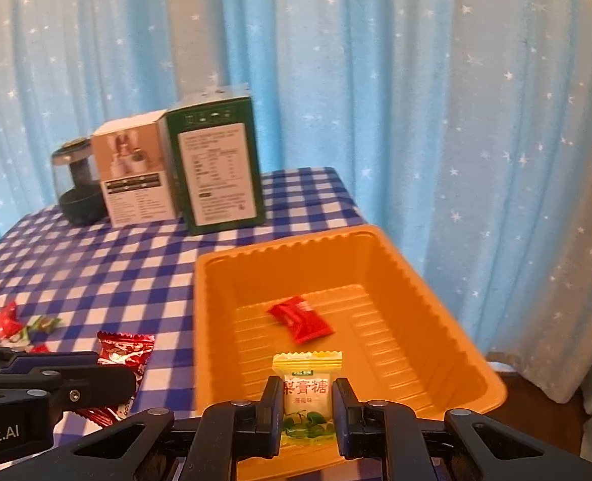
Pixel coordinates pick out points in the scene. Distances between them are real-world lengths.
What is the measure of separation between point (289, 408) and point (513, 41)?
0.817 m

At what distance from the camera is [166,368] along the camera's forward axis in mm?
357

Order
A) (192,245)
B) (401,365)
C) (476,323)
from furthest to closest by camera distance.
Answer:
(476,323) → (192,245) → (401,365)

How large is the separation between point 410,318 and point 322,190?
0.404 meters

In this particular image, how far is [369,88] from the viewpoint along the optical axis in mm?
790

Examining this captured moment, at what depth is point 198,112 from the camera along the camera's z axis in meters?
0.500

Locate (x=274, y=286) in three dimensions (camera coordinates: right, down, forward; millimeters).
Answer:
(-25, 52, 431)

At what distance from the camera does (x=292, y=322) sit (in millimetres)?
378

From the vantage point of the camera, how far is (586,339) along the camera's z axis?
0.871m

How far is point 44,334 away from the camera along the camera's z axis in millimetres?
411

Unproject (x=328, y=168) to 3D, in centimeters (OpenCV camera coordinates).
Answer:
(6.9, -15.9, 81.8)

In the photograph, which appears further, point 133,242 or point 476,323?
point 476,323

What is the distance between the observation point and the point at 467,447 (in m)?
0.064

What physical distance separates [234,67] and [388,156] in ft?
1.332

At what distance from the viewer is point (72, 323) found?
0.426 metres

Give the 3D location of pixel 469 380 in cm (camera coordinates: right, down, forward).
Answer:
(13.2, 10.3, 25.2)

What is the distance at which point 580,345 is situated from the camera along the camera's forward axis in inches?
35.25

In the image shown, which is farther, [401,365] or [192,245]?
[192,245]

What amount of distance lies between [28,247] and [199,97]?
0.458 metres

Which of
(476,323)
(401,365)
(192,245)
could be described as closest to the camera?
(401,365)

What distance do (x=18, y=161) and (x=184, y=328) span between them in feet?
3.419

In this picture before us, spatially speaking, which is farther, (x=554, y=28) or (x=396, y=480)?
(x=554, y=28)

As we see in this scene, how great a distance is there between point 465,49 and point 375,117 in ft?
0.859
